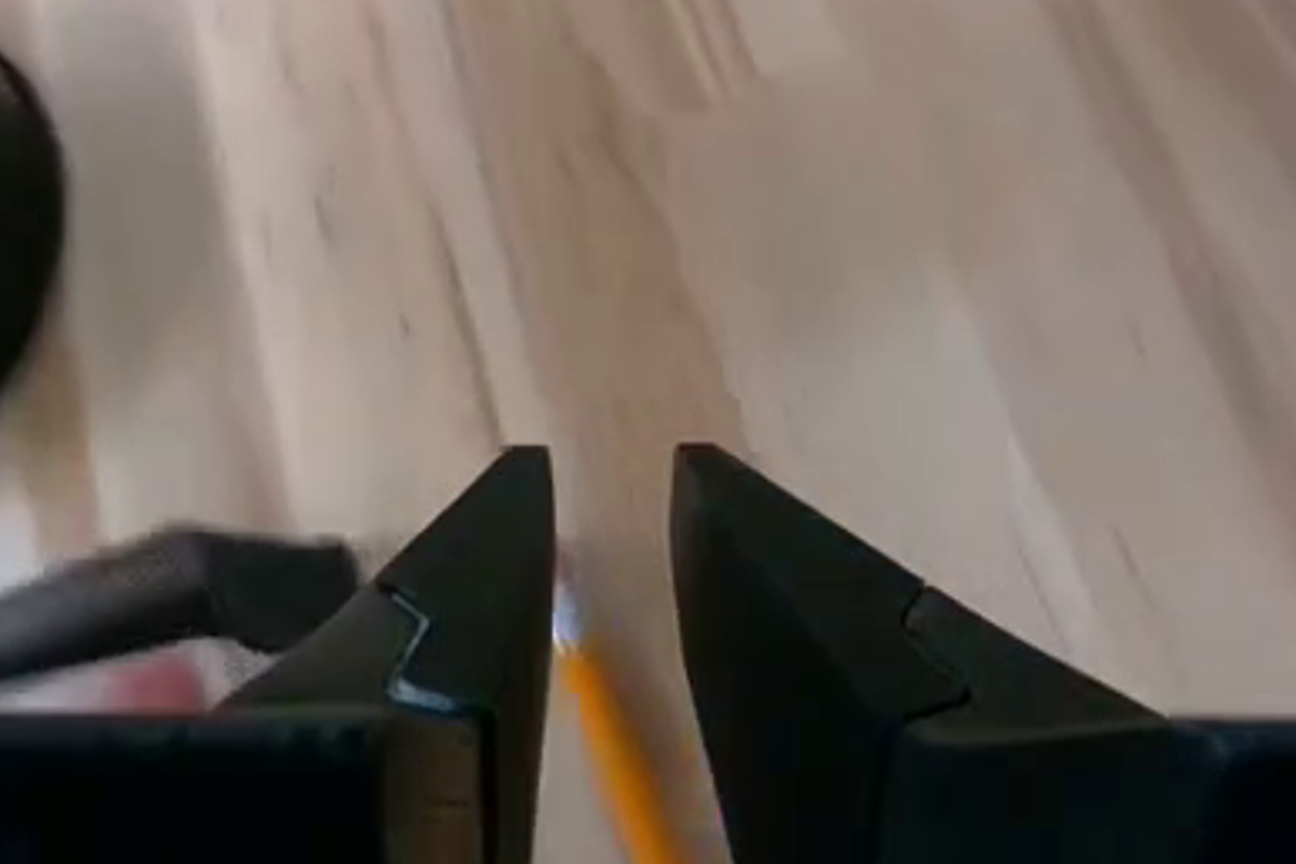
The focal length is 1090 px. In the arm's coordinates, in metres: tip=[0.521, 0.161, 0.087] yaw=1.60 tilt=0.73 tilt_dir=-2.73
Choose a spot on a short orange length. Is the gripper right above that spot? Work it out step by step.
Short orange length: pixel (624, 771)
Where the gripper would land: (755, 575)
Gap right in the image ~ -0.023 m
Gap up in the image ~ -0.032 m
Image right, in the arm's axes = (cos(yaw), sin(yaw)) = (cos(1.60), sin(1.60)) = (-0.029, 1.000)
Image up, in the arm's axes = (-sin(yaw), cos(yaw)) = (-1.000, -0.029)
Move = gap right * image right + gap up * image up = -0.023 * (-0.029, 1.000) + (-0.032) * (-1.000, -0.029) = (0.033, -0.022) m
New position = tip + move = (0.521, 0.161) + (0.033, -0.022) = (0.554, 0.139) m
Distance to move = sqrt(0.033**2 + (-0.022)**2) = 0.040 m
Lined up (within 0.02 m)? 0.040 >= 0.02, so no
